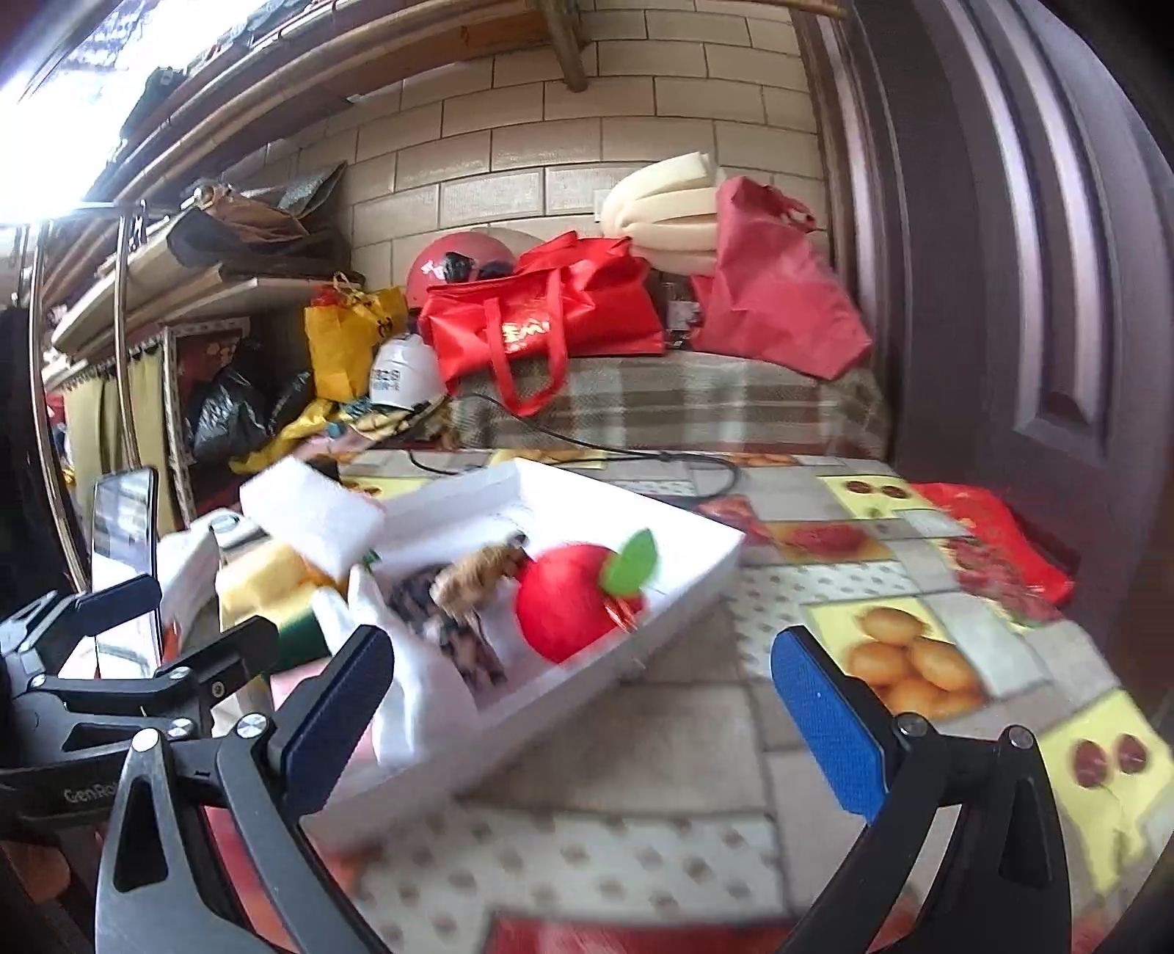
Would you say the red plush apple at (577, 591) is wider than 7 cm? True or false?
False.

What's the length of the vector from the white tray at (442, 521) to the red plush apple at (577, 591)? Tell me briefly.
Looks like 23.0 cm.

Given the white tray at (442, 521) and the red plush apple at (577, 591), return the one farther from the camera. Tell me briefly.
That would be the white tray.

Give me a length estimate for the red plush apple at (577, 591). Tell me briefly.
Somewhere around 7.9 cm.

